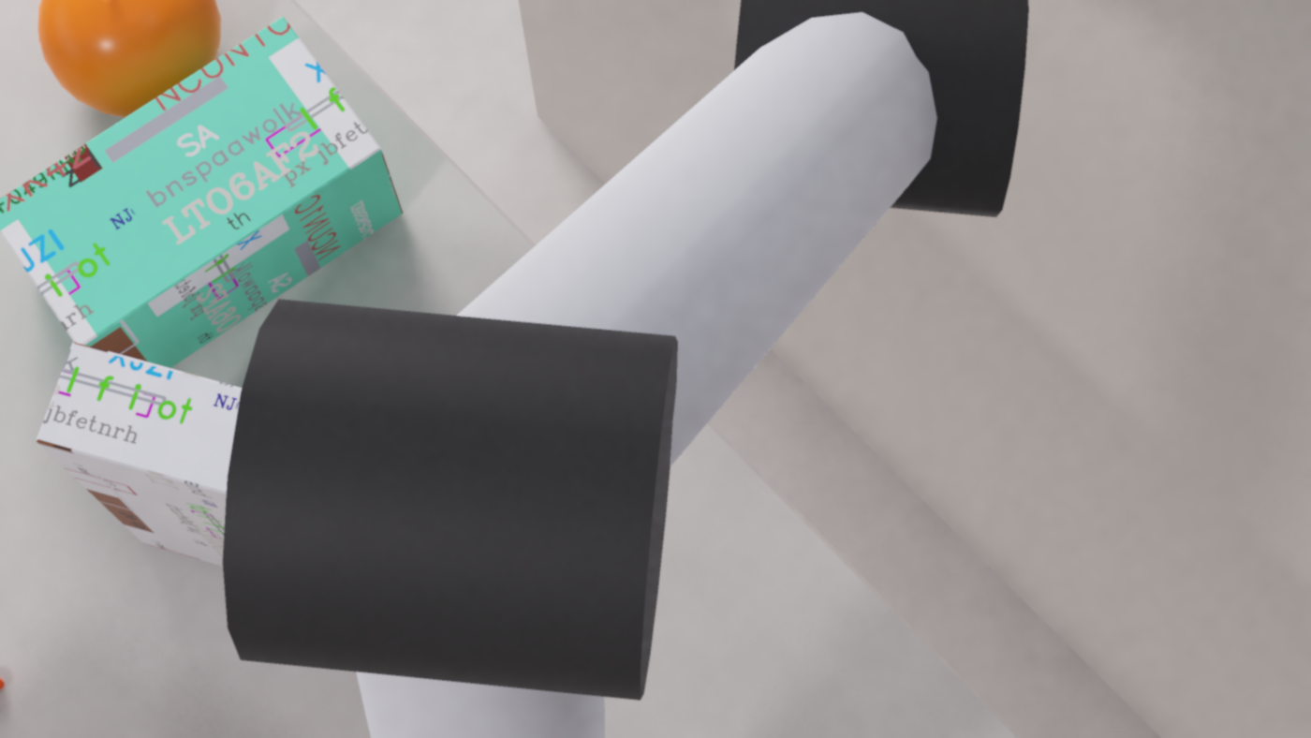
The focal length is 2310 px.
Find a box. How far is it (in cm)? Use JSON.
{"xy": [201, 203], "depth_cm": 91.5}
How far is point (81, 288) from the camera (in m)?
0.905
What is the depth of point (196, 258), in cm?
90.8
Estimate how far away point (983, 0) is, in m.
0.649
